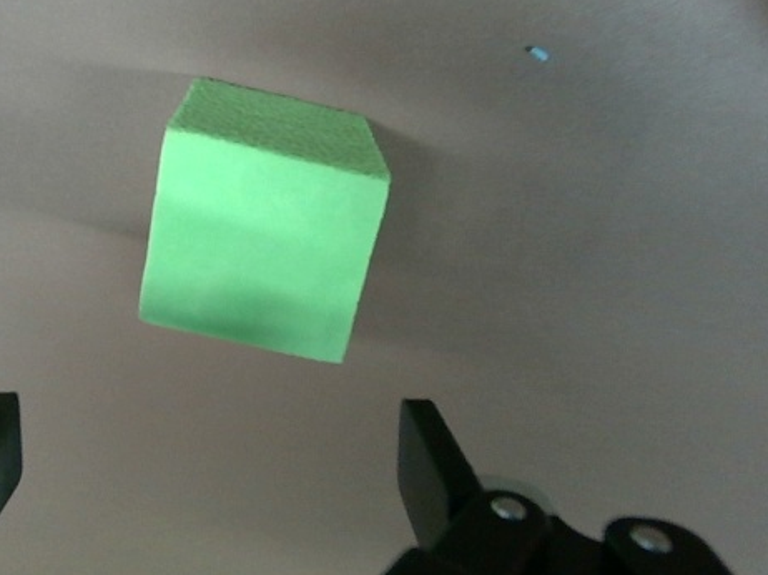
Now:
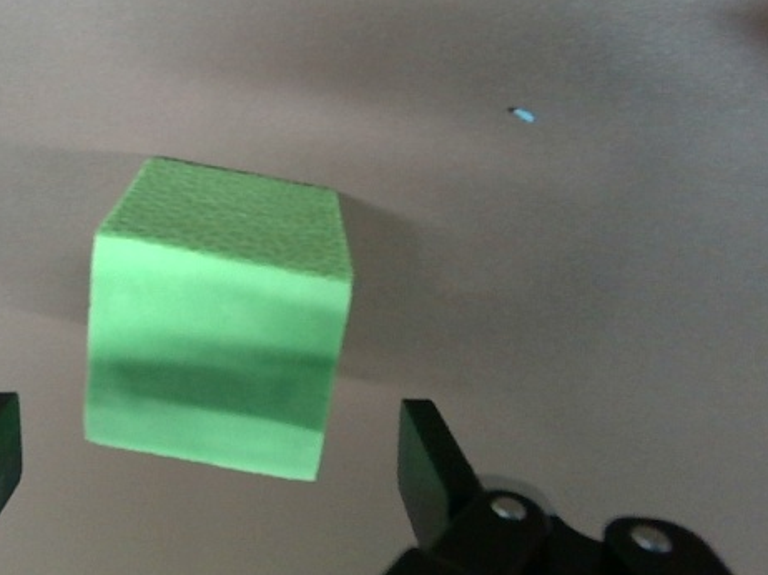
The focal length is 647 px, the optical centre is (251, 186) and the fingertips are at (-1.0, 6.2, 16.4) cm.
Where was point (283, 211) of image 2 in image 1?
[322, 127]
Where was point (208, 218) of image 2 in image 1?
[259, 126]
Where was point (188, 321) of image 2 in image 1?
[242, 211]
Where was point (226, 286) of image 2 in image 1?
[280, 180]
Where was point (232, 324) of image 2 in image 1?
[281, 215]
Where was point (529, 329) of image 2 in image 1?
[529, 251]
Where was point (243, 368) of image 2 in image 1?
[287, 255]
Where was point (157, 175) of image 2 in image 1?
[207, 90]
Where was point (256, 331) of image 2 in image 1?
[302, 222]
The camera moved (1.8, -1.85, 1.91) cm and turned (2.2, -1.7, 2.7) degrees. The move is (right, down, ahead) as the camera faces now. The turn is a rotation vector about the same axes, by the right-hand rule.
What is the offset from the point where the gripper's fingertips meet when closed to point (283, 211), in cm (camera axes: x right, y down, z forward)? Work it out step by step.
In image 1: (322, 127)
Lens distortion: small
Corrected for the turn = (322, 127) rotated by (-2.2, 1.7, -2.7) degrees = (339, 148)
Shift in y = 148 - 211 = -63 px
Pixels from centre = 148 - 186 = -38 px
Depth = (focal length * move down - pixels from centre * move ahead) / shift = (647 * (-1.85) - (-38) * 1.91) / (-63) = (-1196.95 - (-72.58)) / (-63) = -1124.37 / (-63) = 17.8 cm
Right of the camera = (x - centre x) * depth / focal length = (283 - 251) * 17.8 / 647 = 0.9 cm
Down from the camera = (y - centre y) * depth / focal length = (211 - 186) * 17.8 / 647 = 0.7 cm
Offset = (right, down, depth) - fingertips = (0.9, 0.7, 17.8) - (-1.0, 6.2, 16.4) = (1.9, -5.5, 1.4) cm
Would the fingertips close on that exact spot? no
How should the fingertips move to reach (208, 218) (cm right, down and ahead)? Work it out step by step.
In image 1: (259, 126)
Lens distortion: small
Corrected for the turn = (259, 126) rotated by (-2.2, 1.7, -2.7) degrees = (276, 150)
Shift in x = 276 - 208 = 68 px
Pixels from centre = 276 - 251 = 25 px
Depth = (focal length * move right - pixels from centre * move ahead) / shift = (647 * 1.8 - 25 * 1.91) / 68 = (1164.6 - 47.75) / 68 = 1116.85 / 68 = 16.4 cm
Right of the camera = (x - centre x) * depth / focal length = (208 - 251) * 16.4 / 647 = -1.1 cm
Down from the camera = (y - centre y) * depth / focal length = (218 - 186) * 16.4 / 647 = 0.8 cm
Offset = (right, down, depth) - fingertips = (-1.1, 0.8, 16.4) - (-1.0, 6.2, 16.4) = (-0.1, -5.4, 0.0) cm
Would the fingertips close on that exact spot? no
